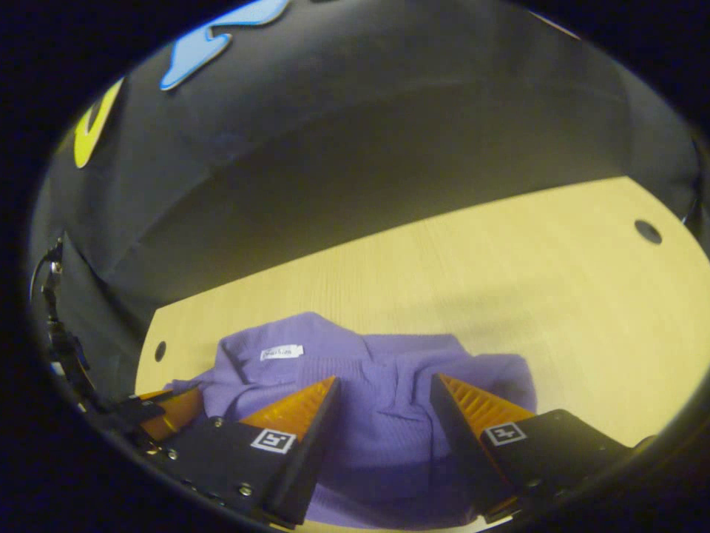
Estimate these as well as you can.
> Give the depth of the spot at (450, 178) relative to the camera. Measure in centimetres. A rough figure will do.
27 cm from the camera.
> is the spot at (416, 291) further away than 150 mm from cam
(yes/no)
yes
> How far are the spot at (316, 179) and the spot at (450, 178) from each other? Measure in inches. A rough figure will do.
About 7 in, straight-line.
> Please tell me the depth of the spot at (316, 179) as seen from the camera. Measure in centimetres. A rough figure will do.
It's roughly 28 cm from the lens.
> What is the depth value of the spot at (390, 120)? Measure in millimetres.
Its depth is about 218 mm.
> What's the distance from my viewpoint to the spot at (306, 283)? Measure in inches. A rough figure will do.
Looks like 12 in.
